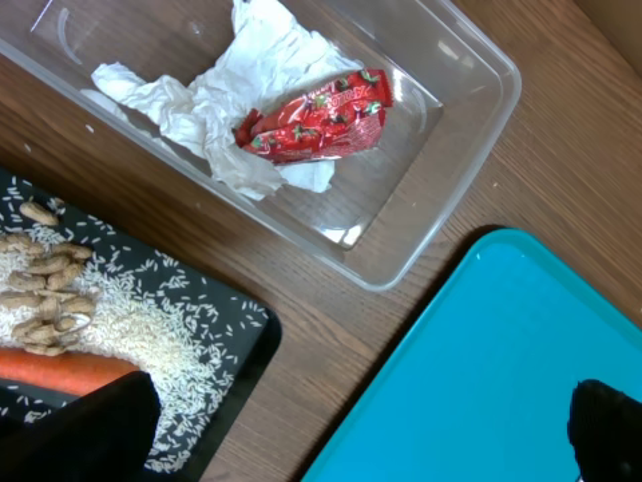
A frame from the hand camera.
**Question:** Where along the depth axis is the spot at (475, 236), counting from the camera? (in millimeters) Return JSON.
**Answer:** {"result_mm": 398}

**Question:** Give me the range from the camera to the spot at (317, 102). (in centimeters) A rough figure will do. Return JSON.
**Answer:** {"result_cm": 31}

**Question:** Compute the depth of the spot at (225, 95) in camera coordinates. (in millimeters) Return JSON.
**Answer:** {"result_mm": 320}

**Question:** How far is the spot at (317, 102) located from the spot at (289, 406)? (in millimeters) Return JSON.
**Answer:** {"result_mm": 260}

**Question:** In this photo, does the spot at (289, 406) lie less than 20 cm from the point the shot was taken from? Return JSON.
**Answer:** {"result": false}

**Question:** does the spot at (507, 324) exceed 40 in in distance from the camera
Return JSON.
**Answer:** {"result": false}

